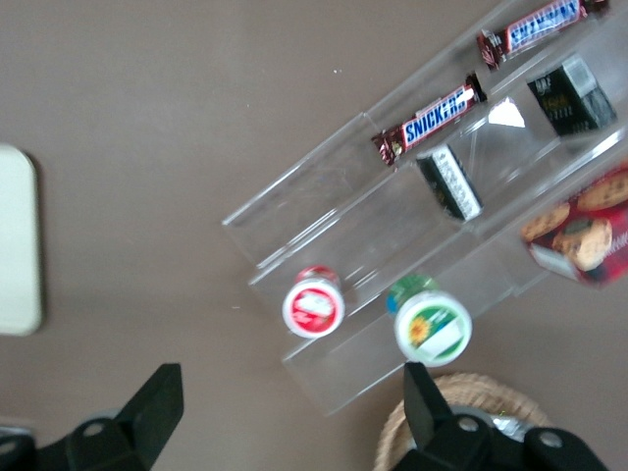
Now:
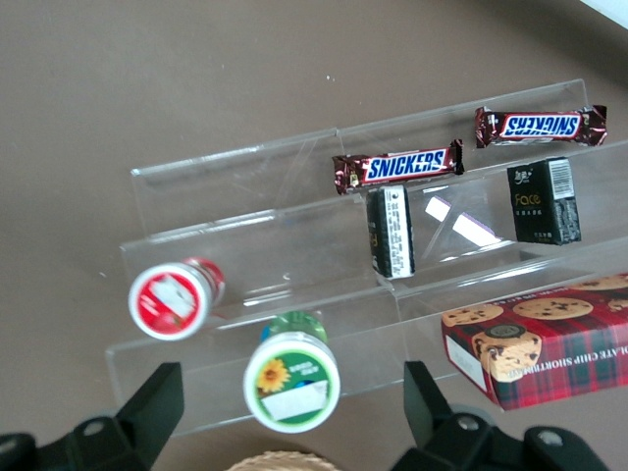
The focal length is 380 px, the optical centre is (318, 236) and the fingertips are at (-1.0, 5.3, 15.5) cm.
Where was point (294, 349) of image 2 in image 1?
[425, 307]
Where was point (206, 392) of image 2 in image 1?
[365, 360]
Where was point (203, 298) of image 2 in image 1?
[336, 296]
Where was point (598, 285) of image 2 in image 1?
out of view
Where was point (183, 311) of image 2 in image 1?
[327, 311]
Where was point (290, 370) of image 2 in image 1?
[429, 321]
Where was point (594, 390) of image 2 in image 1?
out of view
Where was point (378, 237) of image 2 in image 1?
[442, 194]
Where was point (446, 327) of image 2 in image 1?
[528, 242]
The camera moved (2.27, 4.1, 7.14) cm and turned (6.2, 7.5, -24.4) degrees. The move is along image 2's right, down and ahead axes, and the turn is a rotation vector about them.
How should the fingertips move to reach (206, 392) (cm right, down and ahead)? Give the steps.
Match in image 1: (365, 360)
Lens distortion: small
With the camera's turn undone = (365, 360) rotated by (-6.2, -7.5, 24.4) degrees = (251, 405)
Parallax in x = 251 - 206 = 45 px
Pixels from centre = 251 - 318 = -67 px
Depth = (focal length * move right - pixels from centre * move ahead) / parallax = (380 * 2.27 - (-67) * 7.14) / 45 = (862.6 - (-478.38)) / 45 = 1340.98 / 45 = 29.8 cm
Right of the camera ~ -8.9 cm
Down from the camera ~ 12.4 cm
Offset = (right, down, depth) - fingertips = (-8.9, 12.4, 29.8) - (-1.0, 5.3, 15.5) = (-7.9, 7.1, 14.3) cm
Between the fingers? no
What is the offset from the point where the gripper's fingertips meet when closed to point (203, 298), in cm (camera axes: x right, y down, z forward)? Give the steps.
Match in image 1: (336, 296)
Lens distortion: small
With the camera's turn undone = (336, 296) rotated by (-6.2, -7.5, 24.4) degrees = (251, 330)
Parallax in x = 251 - 203 = 48 px
Pixels from centre = 251 - 318 = -67 px
Depth = (focal length * move right - pixels from centre * move ahead) / parallax = (380 * 2.27 - (-67) * 7.14) / 48 = (862.6 - (-478.38)) / 48 = 1340.98 / 48 = 27.9 cm
Right of the camera = (x - centre x) * depth / focal length = (203 - 318) * 27.9 / 380 = -8.4 cm
Down from the camera = (y - centre y) * depth / focal length = (298 - 236) * 27.9 / 380 = 4.6 cm
Offset = (right, down, depth) - fingertips = (-8.4, 4.6, 27.9) - (-1.0, 5.3, 15.5) = (-7.4, -0.7, 12.4) cm
Between the fingers? no
